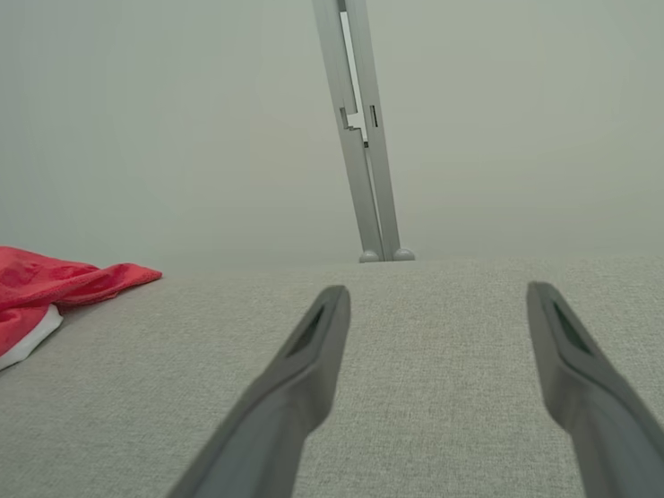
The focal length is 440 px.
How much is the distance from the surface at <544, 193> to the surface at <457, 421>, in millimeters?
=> 559 millimeters.
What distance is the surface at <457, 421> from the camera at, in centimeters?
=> 25.2 centimeters.
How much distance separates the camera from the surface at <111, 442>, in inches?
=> 12.3 inches.
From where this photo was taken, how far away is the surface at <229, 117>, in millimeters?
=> 812 millimeters.
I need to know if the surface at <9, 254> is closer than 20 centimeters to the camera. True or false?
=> False.
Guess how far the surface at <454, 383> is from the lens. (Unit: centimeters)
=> 28.0 centimeters.
